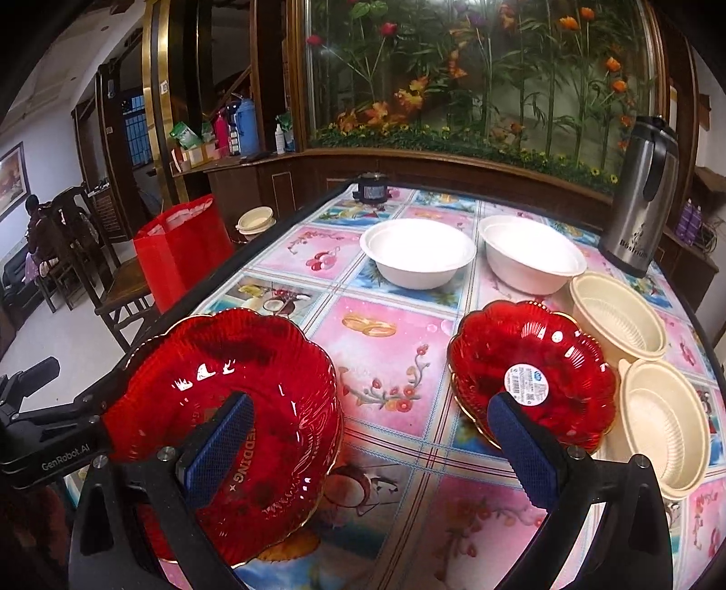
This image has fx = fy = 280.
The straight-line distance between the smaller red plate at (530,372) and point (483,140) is 1.209 metres.
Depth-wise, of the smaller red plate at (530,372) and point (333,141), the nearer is the smaller red plate at (530,372).
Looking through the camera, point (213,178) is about 1.334 metres away.
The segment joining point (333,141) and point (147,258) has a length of 1.101 metres.
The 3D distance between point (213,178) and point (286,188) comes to 0.506 metres.
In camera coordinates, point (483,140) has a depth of 1.016 metres.
